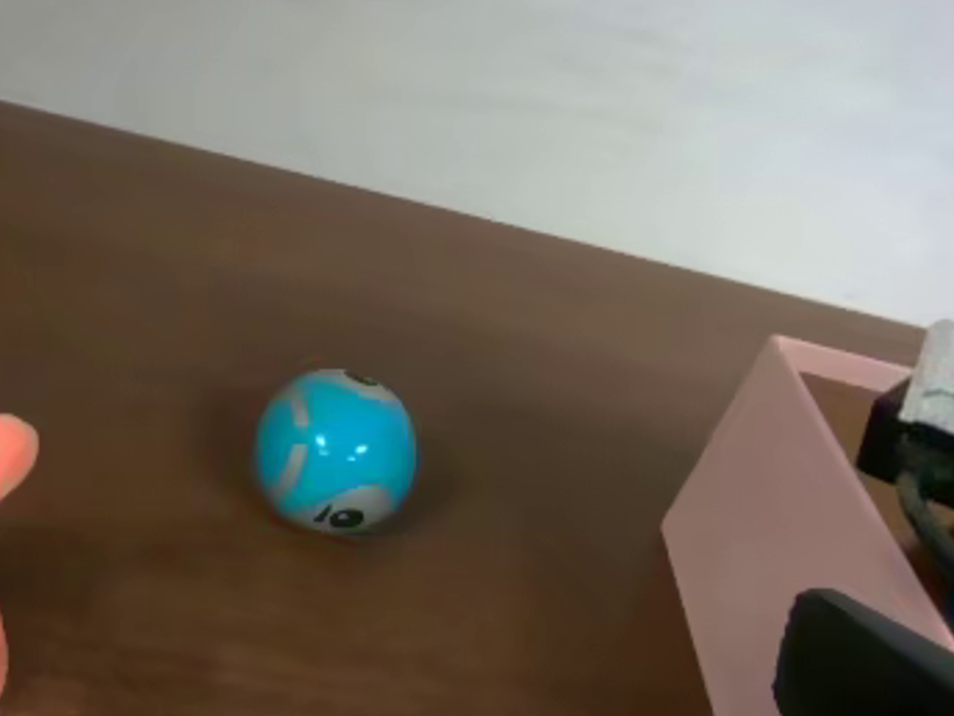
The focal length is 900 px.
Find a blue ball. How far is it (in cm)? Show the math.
Pixel: (336, 456)
Edge pixels: (335, 370), (335, 531)
Size in the image = 531 - 370 = 161 px
Physical size ~ 5.7 cm
Distance from the camera = focal length * physical size / size in the image = 900 * 5.7 / 161 = 31.9 cm
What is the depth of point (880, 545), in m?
0.239
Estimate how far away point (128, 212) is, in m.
0.514
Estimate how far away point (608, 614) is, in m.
0.341
